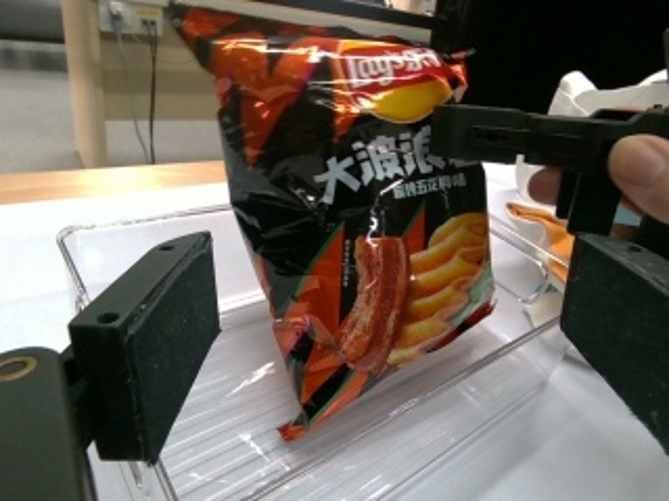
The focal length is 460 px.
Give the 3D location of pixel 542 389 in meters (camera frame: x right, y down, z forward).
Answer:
(0.137, 0.091, 0.293)

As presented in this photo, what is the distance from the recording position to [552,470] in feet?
0.798

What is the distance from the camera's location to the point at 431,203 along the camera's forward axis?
0.728 ft

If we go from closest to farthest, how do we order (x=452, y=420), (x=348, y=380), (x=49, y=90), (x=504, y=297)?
(x=348, y=380)
(x=452, y=420)
(x=504, y=297)
(x=49, y=90)

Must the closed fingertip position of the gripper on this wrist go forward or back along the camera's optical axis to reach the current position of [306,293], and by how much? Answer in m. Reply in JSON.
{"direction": "forward", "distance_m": 0.094}

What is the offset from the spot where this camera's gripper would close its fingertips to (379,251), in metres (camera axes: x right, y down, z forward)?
(0.009, -0.007, 0.098)

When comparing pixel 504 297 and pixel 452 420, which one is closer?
pixel 452 420

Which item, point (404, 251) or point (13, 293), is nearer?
point (404, 251)

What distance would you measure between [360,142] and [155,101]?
1465mm

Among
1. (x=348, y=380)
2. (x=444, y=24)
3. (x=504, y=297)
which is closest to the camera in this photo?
(x=348, y=380)

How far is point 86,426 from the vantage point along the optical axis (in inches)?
2.63

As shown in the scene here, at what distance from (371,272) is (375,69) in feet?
0.301

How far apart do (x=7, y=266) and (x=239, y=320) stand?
0.157 m

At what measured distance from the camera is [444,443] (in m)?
0.246

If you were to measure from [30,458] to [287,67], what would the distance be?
0.174 meters

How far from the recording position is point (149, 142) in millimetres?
1539

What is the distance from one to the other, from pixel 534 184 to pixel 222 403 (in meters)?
0.201

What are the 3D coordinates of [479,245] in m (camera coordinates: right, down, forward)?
(0.078, -0.003, 0.241)

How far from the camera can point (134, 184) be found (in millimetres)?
434

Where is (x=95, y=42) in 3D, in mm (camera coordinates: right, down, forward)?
(-685, -596, 1305)

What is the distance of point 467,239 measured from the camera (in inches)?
9.27

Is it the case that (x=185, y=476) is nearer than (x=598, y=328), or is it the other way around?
(x=598, y=328)

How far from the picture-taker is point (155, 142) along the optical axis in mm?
2166

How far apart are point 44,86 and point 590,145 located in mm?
2967

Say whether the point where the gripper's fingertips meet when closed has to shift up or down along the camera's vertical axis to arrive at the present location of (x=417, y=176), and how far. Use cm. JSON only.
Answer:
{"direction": "up", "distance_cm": 4.3}

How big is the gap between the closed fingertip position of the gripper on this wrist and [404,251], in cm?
10.7

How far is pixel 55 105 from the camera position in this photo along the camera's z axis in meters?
2.295
